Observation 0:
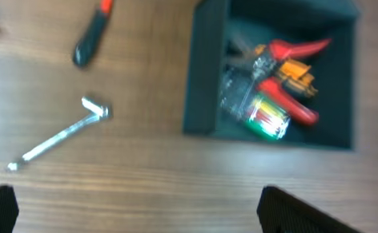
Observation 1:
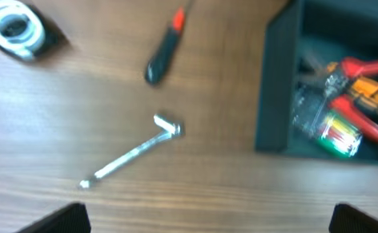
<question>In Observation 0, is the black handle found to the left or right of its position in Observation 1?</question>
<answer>left</answer>
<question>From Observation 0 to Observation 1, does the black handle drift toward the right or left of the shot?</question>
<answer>right</answer>
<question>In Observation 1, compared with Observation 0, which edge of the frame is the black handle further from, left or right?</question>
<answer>left</answer>
